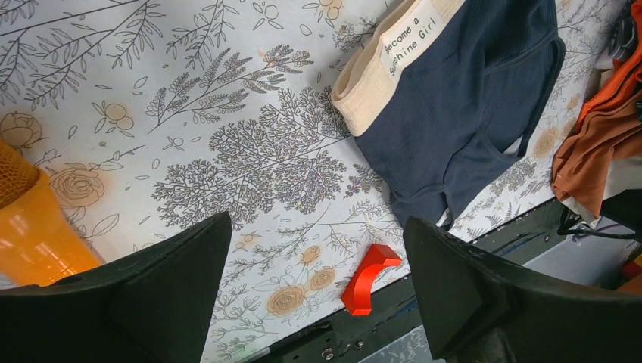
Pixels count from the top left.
Does the hand's line of travel pass the tan waistband near (364, 87) at a distance of 4 cm or less? yes
how far forward must the claw go to be level with the tan waistband near (364, 87)
A rough figure will do. Reply in plain English. About 11 cm.
how much distance between gripper fingers and the navy cloth near (466, 103)
A rough figure will do. Reply in plain English. About 21 cm from the navy cloth near (466, 103).
How far does the TCP still need to travel forward to reach the level of the label near (409, 38)? A rough figure will do. Reply in plain English. Estimated 15 cm.
Is the label near (409, 38) within 3 cm of the gripper's line of approach? no
